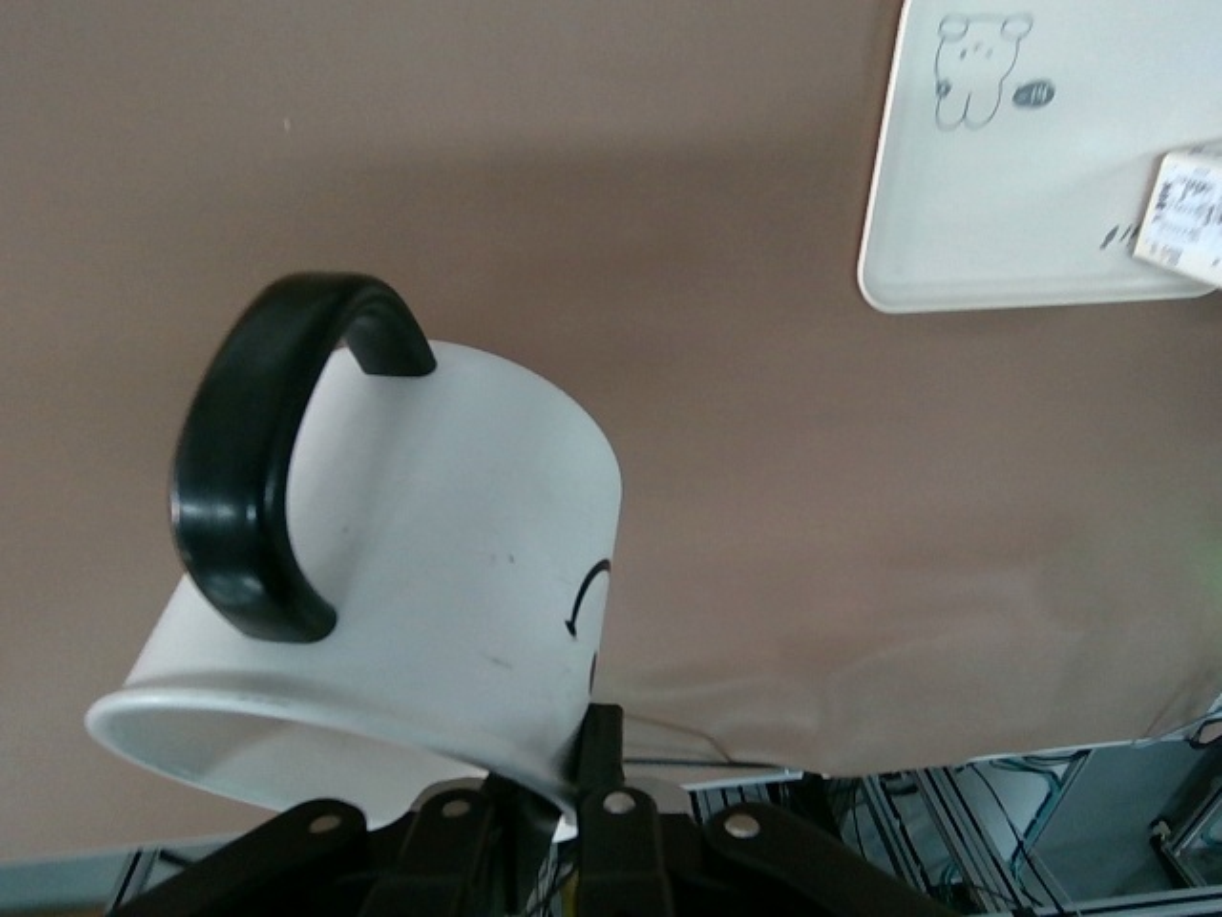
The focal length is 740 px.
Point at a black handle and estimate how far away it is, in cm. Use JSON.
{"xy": [249, 459], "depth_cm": 9.2}
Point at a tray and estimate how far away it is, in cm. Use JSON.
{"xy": [993, 230], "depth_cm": 51.4}
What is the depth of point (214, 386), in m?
0.096
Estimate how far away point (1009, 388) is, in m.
0.592
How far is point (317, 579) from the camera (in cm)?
12.2
